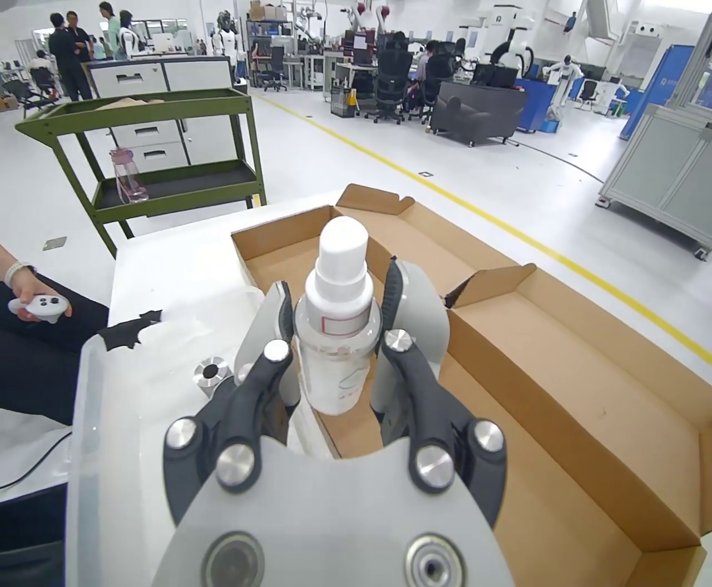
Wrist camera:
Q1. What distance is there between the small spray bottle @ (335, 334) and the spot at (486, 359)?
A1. Between the small spray bottle @ (335, 334) and the spot at (486, 359), the distance is 299 millimetres.

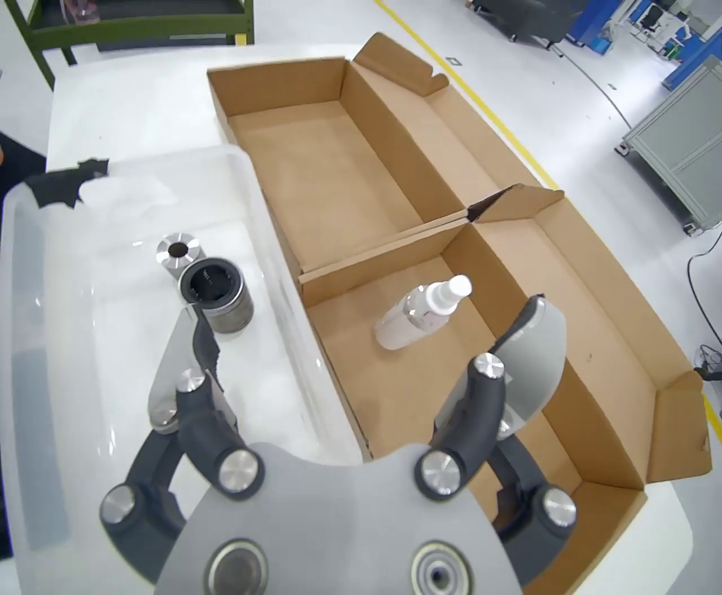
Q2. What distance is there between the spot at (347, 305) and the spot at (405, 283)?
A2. Between the spot at (347, 305) and the spot at (405, 283), the distance is 79 millimetres.

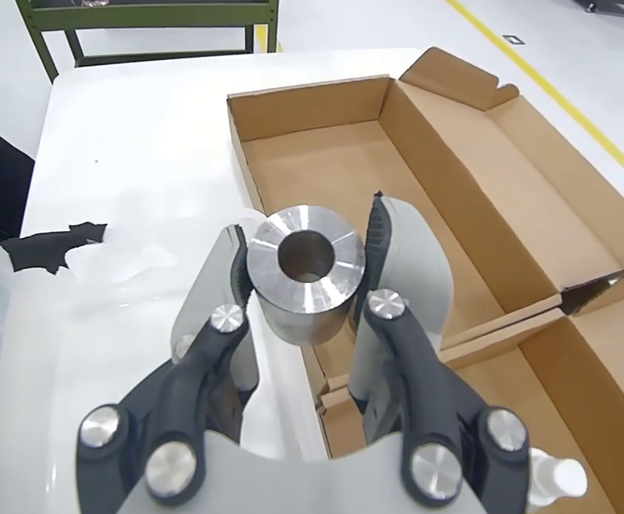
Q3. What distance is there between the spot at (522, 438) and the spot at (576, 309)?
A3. Between the spot at (522, 438) and the spot at (576, 309), the distance is 267 millimetres.

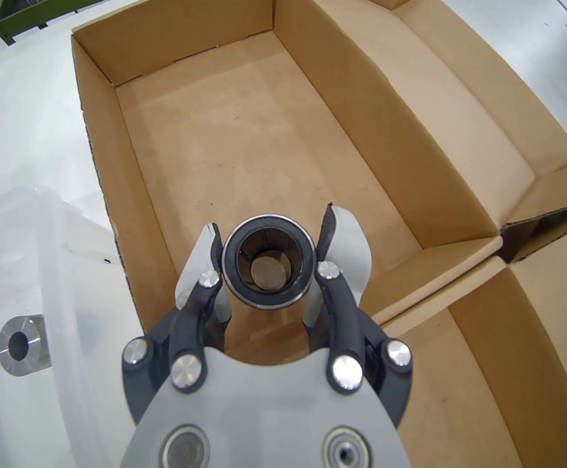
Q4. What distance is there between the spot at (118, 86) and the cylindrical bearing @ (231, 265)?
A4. Between the spot at (118, 86) and the cylindrical bearing @ (231, 265), the distance is 268 millimetres.

